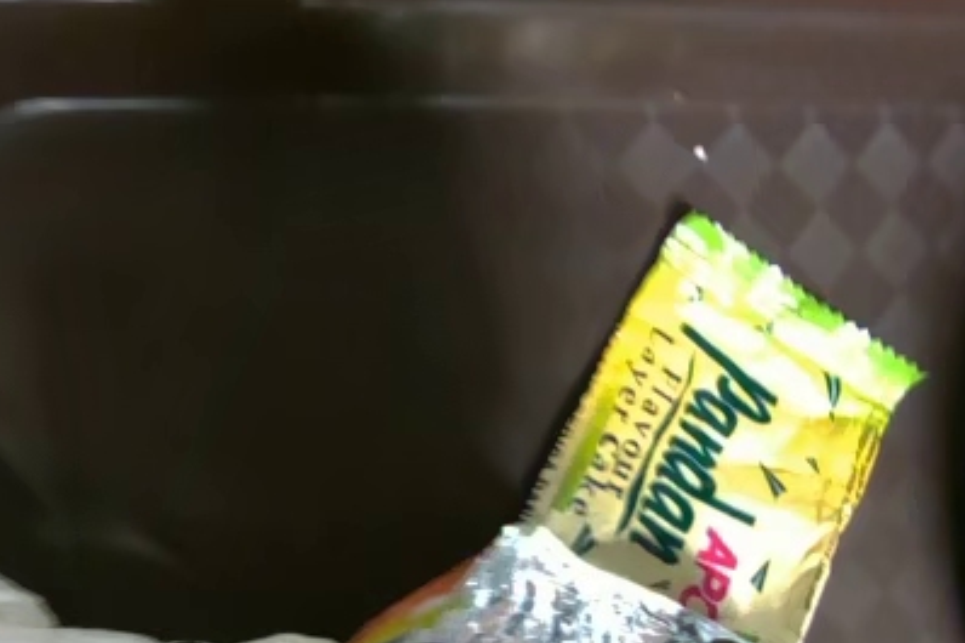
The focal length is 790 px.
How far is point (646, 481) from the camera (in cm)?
14.6
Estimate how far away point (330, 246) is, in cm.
13.8
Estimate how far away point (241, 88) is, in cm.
13.4
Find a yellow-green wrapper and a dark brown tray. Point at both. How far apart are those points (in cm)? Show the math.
Yellow-green wrapper: pixel (701, 481), depth: about 14.8 cm
Dark brown tray: pixel (175, 251), depth: about 13.2 cm
Difference in the image plane: about 10.1 cm
Depth difference = 14.8 - 13.2 = 1.6 cm
Distance = sqrt(difference in the image plane^2 + depth difference^2) = sqrt(10.1^2 + 1.6^2) = 10.2 cm
